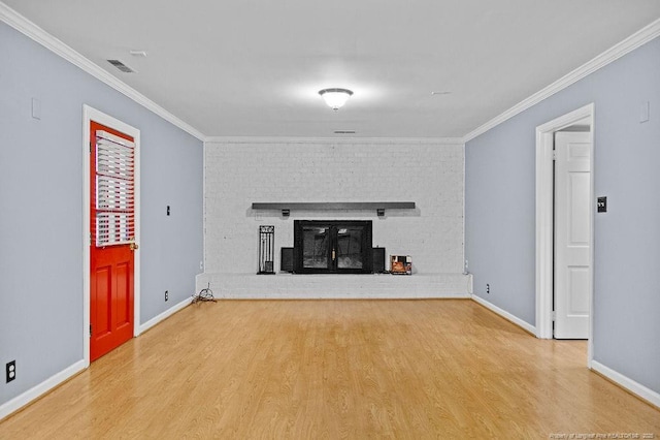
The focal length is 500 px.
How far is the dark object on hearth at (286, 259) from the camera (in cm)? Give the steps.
Opposite edges: (287, 247), (286, 272)
Physical span ≈ 41.6 cm
Apparent span = √((287 − 286)² + (272 − 247)²) = 25 px
Distance = focal length × physical span ÷ apparent span = 500 × 41.6 ÷ 25 = 832.0 cm
